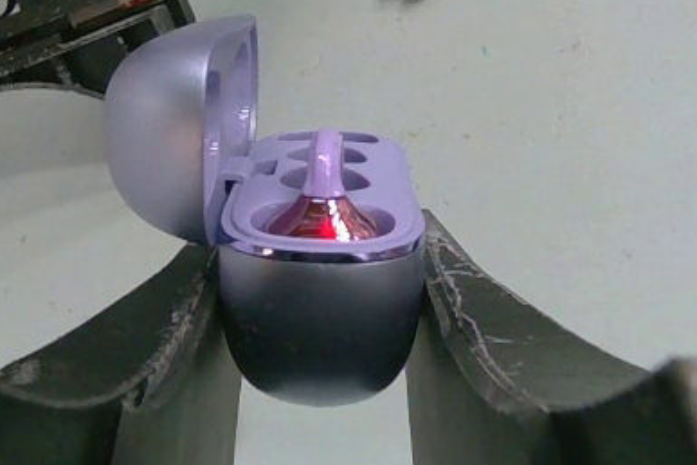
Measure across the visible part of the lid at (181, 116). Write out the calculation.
Actual span ~ 2.8 cm
Edges: (181, 29), (181, 237)
Apparent span = 237 - 29 = 208 px
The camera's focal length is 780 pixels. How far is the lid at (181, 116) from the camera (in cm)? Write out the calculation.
Depth = focal length * actual span / apparent span = 780 * 2.8 / 208 = 10.5 cm
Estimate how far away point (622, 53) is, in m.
0.369
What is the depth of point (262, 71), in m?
0.467
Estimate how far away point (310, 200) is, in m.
0.105
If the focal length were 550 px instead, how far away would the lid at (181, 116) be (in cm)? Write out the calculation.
Depth = focal length * actual span / apparent span = 550 * 2.8 / 208 = 7.4 cm
